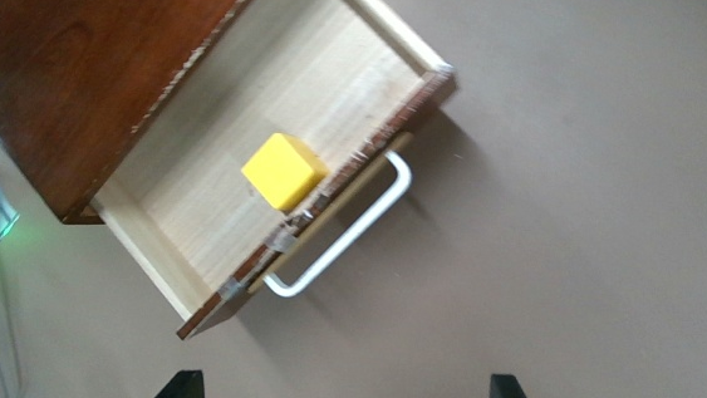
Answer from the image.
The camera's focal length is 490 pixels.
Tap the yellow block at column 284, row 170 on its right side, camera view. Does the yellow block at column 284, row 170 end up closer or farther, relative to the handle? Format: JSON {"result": "farther"}
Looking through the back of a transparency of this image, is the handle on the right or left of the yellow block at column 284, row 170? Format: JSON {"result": "left"}
